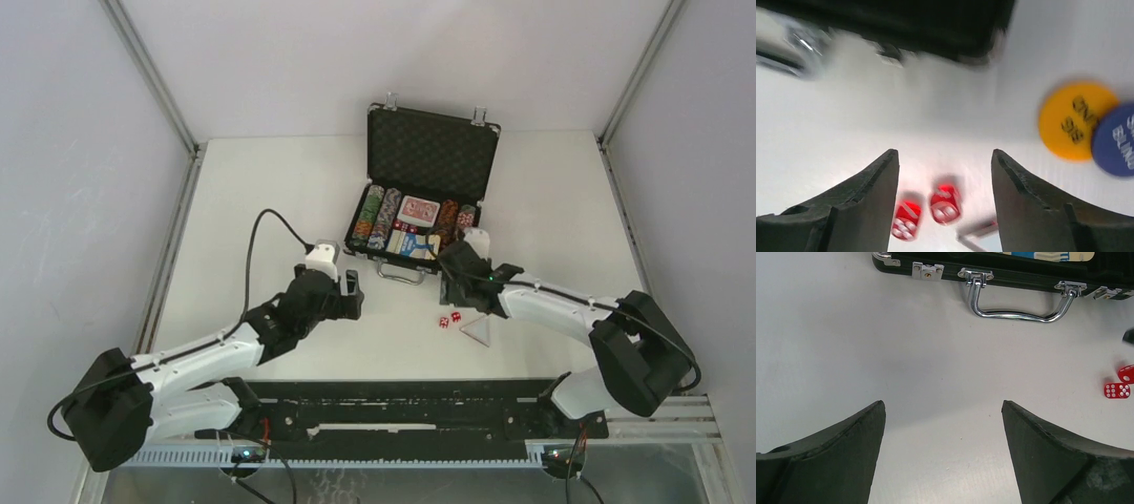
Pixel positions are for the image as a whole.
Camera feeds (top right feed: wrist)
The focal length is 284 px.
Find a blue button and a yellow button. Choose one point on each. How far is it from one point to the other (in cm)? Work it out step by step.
Blue button: at (1132, 138), depth ≈ 16.1 cm
Yellow button: at (1074, 120), depth ≈ 16.6 cm
Offset across the image ≈ 3.3 cm
Depth offset = 16.6 - 16.1 = 0.5 cm
Total distance = √(offset across the image² + depth offset²) = √(3.3² + 0.5²) = 3.3 cm
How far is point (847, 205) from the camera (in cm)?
7.7
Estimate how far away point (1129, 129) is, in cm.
16.0
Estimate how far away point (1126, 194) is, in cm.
17.8
